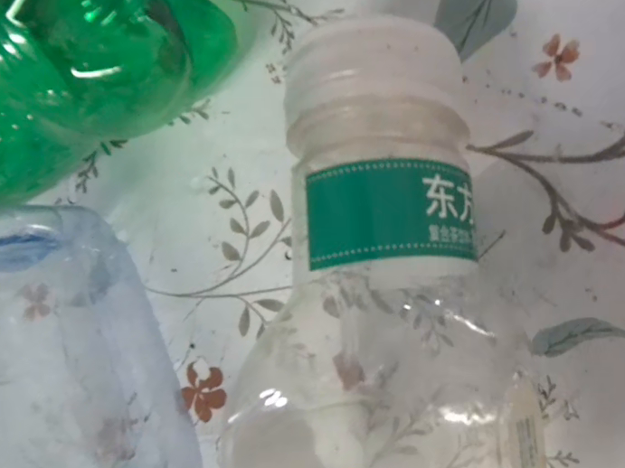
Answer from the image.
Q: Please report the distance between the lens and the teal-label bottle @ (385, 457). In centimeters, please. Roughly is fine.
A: It's 11 centimeters away.
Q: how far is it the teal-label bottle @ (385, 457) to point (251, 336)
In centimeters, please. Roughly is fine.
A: approx 9 centimeters
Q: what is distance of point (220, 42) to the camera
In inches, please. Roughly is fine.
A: About 7 inches from the camera.
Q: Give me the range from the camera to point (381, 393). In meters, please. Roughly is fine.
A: 0.11 meters.
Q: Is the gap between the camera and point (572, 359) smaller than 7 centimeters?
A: no
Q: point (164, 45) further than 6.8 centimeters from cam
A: yes
